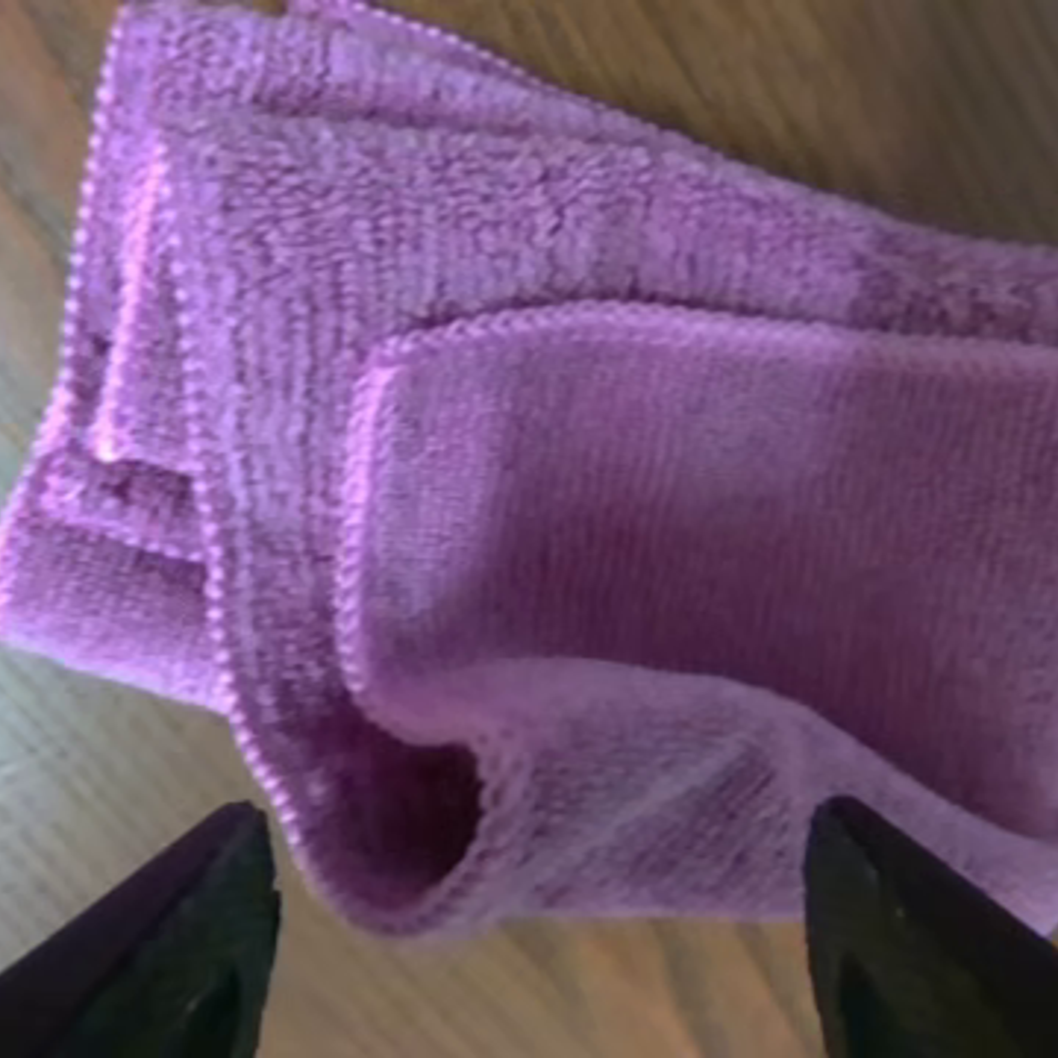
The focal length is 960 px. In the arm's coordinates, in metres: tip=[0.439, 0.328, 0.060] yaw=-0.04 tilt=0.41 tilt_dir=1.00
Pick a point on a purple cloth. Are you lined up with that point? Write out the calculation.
Purple cloth: pixel (598, 474)
Where the gripper would land: (440, 702)
Offset right in the picture ≈ 0.018 m
Offset up in the picture ≈ 0.039 m
Picture right, in the arm's axes = (cos(yaw), sin(yaw)) = (cos(-0.04), sin(-0.04)) = (0.999, -0.040)
Picture up, in the arm's axes = (-sin(yaw), cos(yaw)) = (0.040, 0.999)
Move = offset right × picture right + offset up × picture up = 0.018 × (0.999, -0.040) + 0.039 × (0.040, 0.999) = (0.020, 0.038) m
Target = tip + move = (0.439, 0.328) + (0.020, 0.038) = (0.459, 0.366) m
Length of the move = √(0.020² + 0.038²) = 0.043 m
Lined up (within 0.02 m)? 0.043 ≥ 0.02, so no
